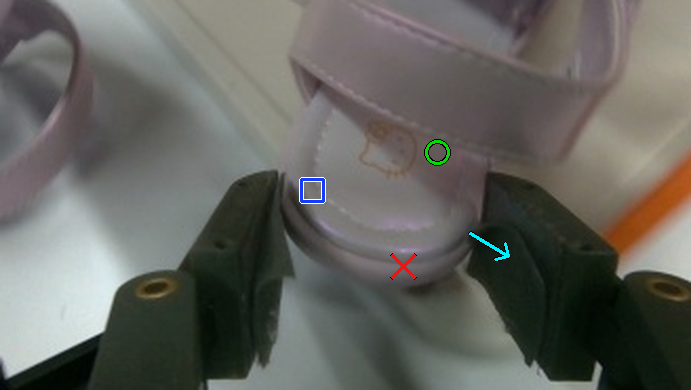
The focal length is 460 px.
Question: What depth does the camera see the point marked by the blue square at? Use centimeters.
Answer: approximately 9.6 centimetres

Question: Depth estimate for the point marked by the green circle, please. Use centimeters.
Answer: approximately 10.2 centimetres

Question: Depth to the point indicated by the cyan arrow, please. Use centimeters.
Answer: approximately 8.6 centimetres

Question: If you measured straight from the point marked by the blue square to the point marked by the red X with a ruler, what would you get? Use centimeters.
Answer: approximately 2.4 centimetres

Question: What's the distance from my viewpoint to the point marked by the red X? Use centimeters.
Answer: approximately 9.0 centimetres

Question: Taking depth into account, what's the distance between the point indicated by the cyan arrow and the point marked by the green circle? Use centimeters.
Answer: approximately 2.8 centimetres

